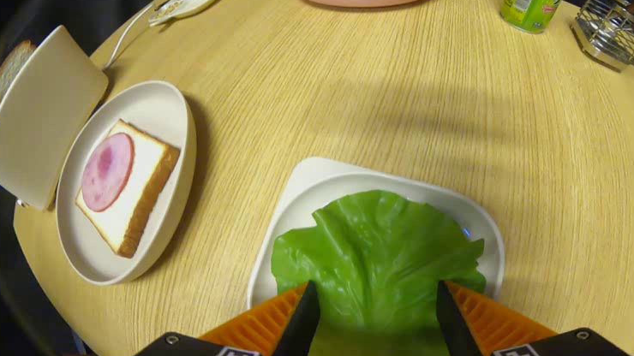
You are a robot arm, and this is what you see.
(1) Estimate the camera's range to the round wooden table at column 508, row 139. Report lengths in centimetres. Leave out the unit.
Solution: 16.5
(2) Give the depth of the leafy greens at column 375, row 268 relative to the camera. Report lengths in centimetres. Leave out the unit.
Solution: 13.5
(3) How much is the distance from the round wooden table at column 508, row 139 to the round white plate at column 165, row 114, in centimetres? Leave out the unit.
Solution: 29.4
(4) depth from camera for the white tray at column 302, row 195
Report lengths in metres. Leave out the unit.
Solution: 0.177
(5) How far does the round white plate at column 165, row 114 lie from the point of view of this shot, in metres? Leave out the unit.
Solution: 0.236
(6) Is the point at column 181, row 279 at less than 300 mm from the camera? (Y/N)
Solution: Y.
